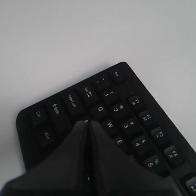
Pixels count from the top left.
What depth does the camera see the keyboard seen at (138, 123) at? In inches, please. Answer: ~7.9 inches
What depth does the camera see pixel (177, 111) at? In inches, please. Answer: ~8.9 inches
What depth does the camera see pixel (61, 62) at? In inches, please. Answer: ~10.1 inches
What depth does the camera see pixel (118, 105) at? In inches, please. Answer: ~8.1 inches
